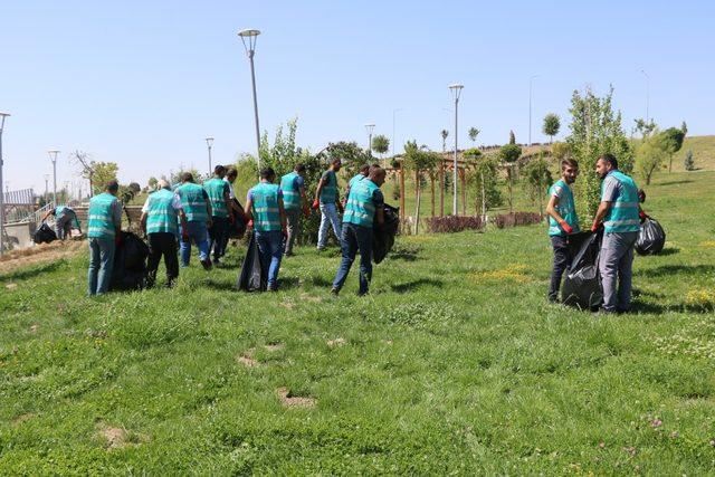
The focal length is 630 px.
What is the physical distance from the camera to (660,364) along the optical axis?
205 inches

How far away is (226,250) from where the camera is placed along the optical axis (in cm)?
1309

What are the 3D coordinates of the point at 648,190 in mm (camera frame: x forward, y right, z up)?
(39750, 18293, 3020)

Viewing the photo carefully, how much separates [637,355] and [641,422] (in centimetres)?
139

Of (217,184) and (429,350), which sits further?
(217,184)

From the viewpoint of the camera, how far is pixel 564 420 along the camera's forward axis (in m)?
4.41

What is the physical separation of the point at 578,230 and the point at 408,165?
565 inches

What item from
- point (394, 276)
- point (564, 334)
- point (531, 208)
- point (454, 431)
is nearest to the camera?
point (454, 431)

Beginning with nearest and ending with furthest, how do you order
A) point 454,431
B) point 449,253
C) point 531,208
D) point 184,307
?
point 454,431 → point 184,307 → point 449,253 → point 531,208

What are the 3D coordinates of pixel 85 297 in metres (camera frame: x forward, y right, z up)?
(8.75, -3.76, -0.82)

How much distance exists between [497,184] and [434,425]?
82.8 ft

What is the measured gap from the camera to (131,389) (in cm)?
529

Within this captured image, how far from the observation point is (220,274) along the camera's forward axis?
32.7 feet

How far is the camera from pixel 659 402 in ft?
15.1

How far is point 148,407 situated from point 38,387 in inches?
48.6

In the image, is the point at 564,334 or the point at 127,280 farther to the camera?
the point at 127,280

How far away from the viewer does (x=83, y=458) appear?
4.10 metres

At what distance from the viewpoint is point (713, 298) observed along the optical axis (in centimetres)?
751

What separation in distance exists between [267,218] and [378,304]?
2.14 meters

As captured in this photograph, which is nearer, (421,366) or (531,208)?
(421,366)

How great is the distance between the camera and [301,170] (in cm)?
1135

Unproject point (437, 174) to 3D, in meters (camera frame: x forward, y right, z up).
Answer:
(25.09, 3.17, 2.53)

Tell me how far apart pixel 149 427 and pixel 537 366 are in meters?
3.20
